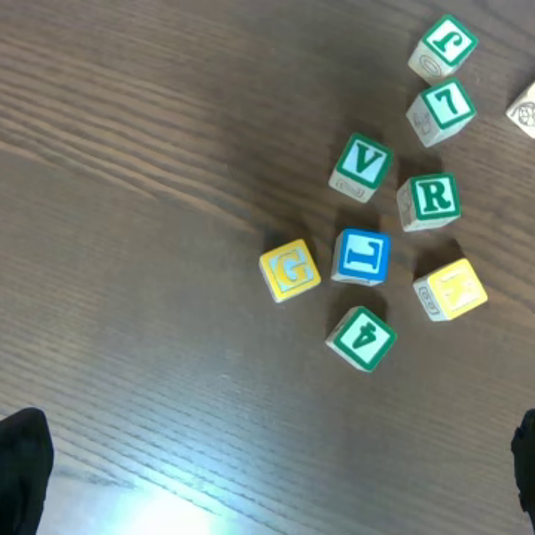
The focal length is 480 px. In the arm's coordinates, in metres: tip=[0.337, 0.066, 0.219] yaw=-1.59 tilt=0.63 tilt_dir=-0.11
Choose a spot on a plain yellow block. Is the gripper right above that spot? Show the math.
Plain yellow block: at (286, 265)
Going straight down, the gripper lands at: (253, 378)
Offset right in the picture ≈ 0.019 m
Offset up in the picture ≈ 0.070 m
Picture right, in the arm's axes = (cos(yaw), sin(yaw)) = (cos(-1.59), sin(-1.59)) = (-0.019, -1.000)
Picture up, in the arm's axes = (-sin(yaw), cos(yaw)) = (1.000, -0.019)
Move = offset right × picture right + offset up × picture up = 0.019 × (-0.019, -1.000) + 0.070 × (1.000, -0.019) = (0.070, -0.020) m
Goal = tip + move = (0.337, 0.066) + (0.070, -0.020) = (0.407, 0.046) m
Length of the move = √(0.070² + (-0.020)²) = 0.073 m
Lined up (within 0.02 m)? 0.073 ≥ 0.02, so no
